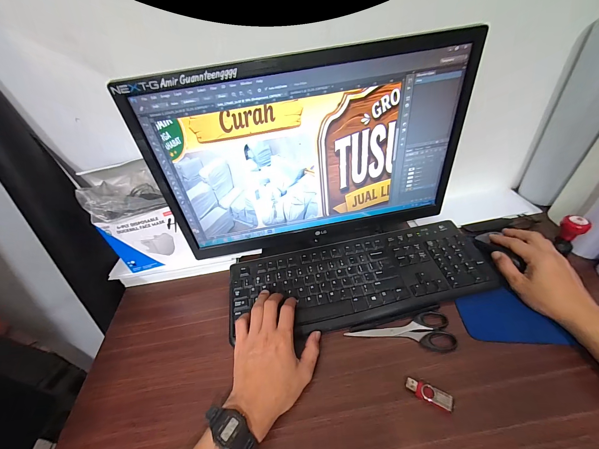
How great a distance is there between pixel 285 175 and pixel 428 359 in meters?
0.33

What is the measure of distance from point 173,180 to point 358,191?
27.4 centimetres

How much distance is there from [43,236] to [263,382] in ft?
1.41

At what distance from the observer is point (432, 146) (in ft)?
1.22

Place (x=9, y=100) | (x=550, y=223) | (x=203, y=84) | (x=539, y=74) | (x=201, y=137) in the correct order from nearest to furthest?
(x=203, y=84), (x=201, y=137), (x=9, y=100), (x=539, y=74), (x=550, y=223)

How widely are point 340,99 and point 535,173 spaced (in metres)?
0.51

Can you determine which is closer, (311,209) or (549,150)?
(311,209)

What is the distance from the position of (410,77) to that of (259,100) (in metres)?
0.19

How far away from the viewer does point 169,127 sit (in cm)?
30.9

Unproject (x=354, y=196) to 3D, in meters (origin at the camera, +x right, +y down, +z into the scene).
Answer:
(0.089, -0.045, 0.407)

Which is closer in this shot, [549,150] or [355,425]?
[355,425]

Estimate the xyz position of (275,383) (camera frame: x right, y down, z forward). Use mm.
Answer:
(-29, 193, 306)

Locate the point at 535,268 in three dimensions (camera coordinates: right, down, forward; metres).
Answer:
(0.347, 0.065, 0.371)

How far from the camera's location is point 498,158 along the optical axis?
56.0 cm

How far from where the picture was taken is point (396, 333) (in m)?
0.38

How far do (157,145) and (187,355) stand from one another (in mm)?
313

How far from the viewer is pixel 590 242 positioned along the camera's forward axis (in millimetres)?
438

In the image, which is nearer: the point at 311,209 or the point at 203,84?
the point at 203,84

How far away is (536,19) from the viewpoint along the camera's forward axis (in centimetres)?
44.8

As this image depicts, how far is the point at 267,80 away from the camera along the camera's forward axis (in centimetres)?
29.4

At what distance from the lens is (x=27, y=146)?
1.224 feet

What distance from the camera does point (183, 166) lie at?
0.34 meters

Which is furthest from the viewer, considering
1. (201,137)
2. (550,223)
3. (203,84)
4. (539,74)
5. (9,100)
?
(550,223)
